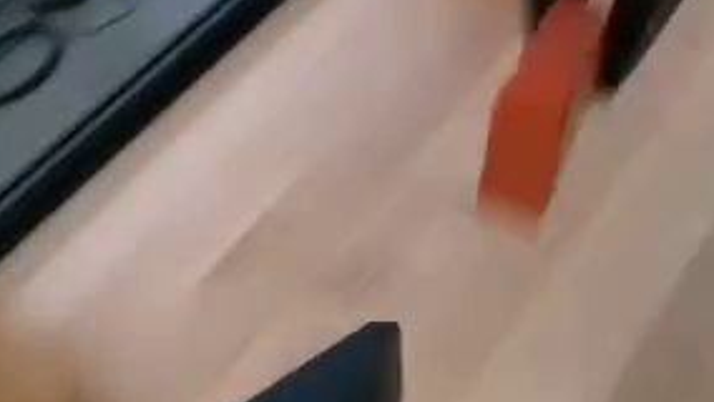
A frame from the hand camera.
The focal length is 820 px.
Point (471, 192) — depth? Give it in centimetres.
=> From the lens, point (471, 192) is about 36.0 cm away.
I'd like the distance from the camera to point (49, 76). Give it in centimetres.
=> The camera sees point (49, 76) at a depth of 225.2 cm.
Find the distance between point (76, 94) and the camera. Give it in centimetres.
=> Point (76, 94) sits 215.1 cm from the camera.
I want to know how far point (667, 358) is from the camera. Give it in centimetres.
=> Relative to the camera, point (667, 358) sits at a depth of 27.6 cm.
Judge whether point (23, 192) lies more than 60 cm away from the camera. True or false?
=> false
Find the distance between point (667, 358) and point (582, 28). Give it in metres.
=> Measured point to point, point (667, 358) and point (582, 28) are 0.144 m apart.
